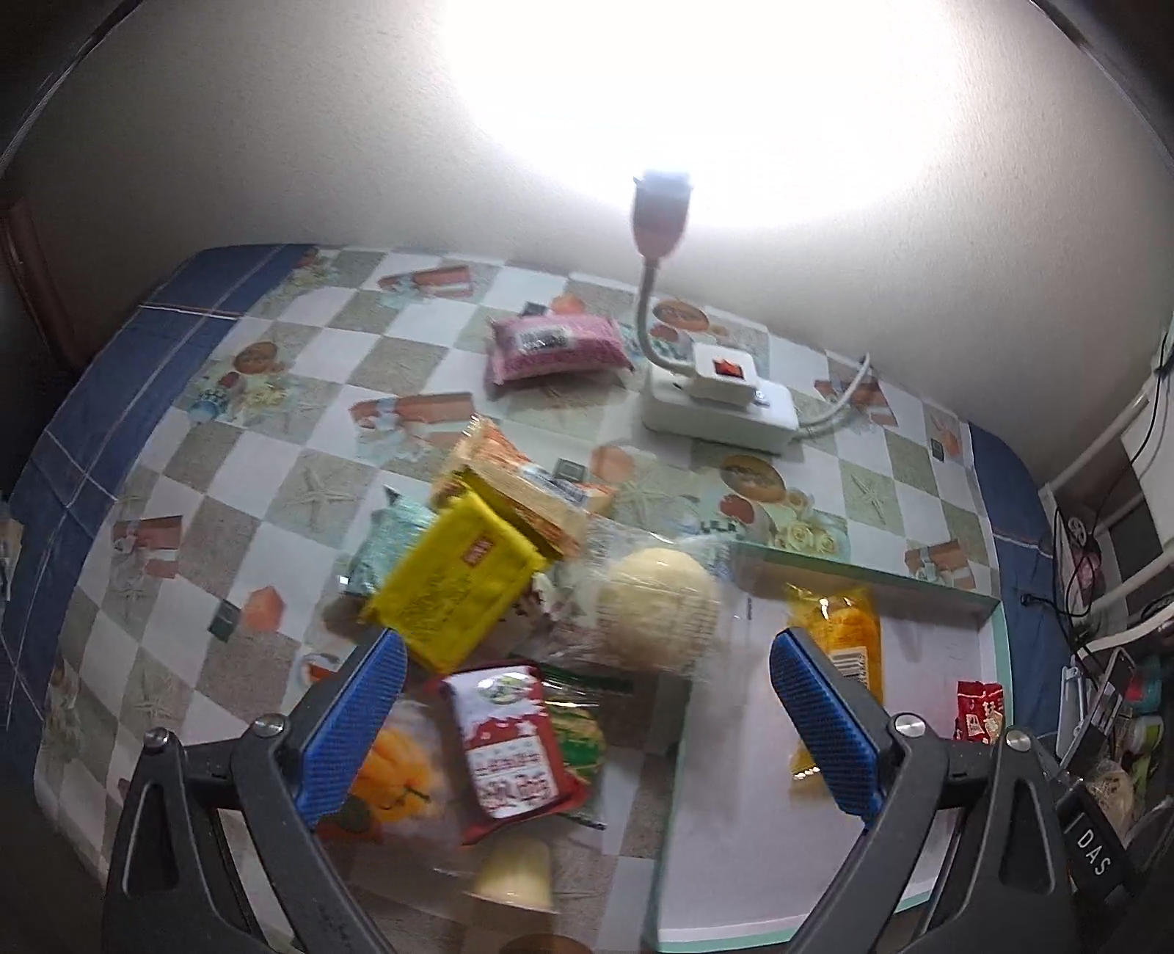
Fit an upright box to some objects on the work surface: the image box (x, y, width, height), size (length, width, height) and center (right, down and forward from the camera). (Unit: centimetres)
- pink snack package: [487, 314, 145, 72]; [10.3, 5.1, 3.5]; [-2.0, -9.0, 32.5] cm

